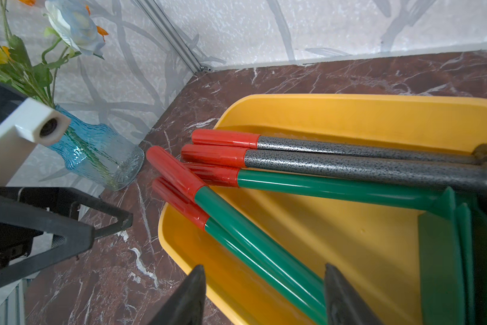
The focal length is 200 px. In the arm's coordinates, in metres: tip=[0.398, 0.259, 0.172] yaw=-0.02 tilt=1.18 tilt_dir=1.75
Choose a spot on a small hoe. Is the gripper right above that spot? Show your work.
Small hoe: pixel (249, 230)
Where the gripper would land: (316, 297)
Offset right in the picture: about -0.053 m
Offset up in the picture: about 0.052 m
Picture right, in the arm's axes = (cos(yaw), sin(yaw)) = (cos(-0.02), sin(-0.02)) = (1.000, -0.020)
Picture up, in the arm's axes = (-sin(yaw), cos(yaw)) = (0.020, 1.000)
Move = offset right * picture right + offset up * picture up = -0.053 * (1.000, -0.020) + 0.052 * (0.020, 1.000) = (-0.052, 0.053) m
Goal = tip + move = (0.398, 0.259) + (-0.052, 0.053) = (0.346, 0.312) m
Length of the move = sqrt((-0.052)^2 + 0.053^2) = 0.074 m
Lined up (within 0.02 m)? 0.074 >= 0.02, so no
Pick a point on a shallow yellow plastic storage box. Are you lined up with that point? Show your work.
Shallow yellow plastic storage box: pixel (356, 104)
Where the gripper would land: (316, 297)
Offset right in the picture: about 0.078 m
Offset up in the picture: about 0.183 m
Picture right, in the arm's axes = (cos(yaw), sin(yaw)) = (cos(-0.02), sin(-0.02)) = (1.000, -0.020)
Picture up, in the arm's axes = (-sin(yaw), cos(yaw)) = (0.020, 1.000)
Move = offset right * picture right + offset up * picture up = 0.078 * (1.000, -0.020) + 0.183 * (0.020, 1.000) = (0.082, 0.181) m
Goal = tip + move = (0.398, 0.259) + (0.082, 0.181) = (0.480, 0.440) m
Length of the move = sqrt(0.082^2 + 0.181^2) = 0.199 m
Lined up (within 0.02 m)? 0.199 >= 0.02, so no
